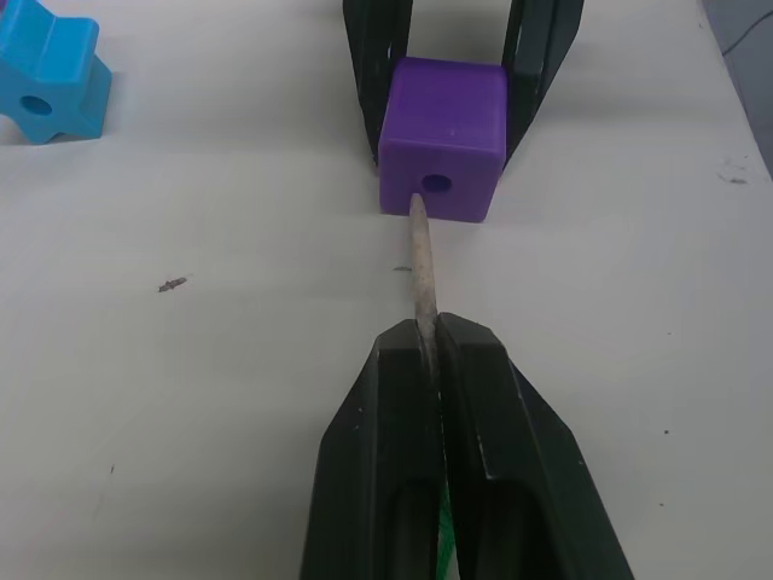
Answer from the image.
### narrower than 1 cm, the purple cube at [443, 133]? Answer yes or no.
no

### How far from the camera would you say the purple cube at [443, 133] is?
roughly 10.8 cm

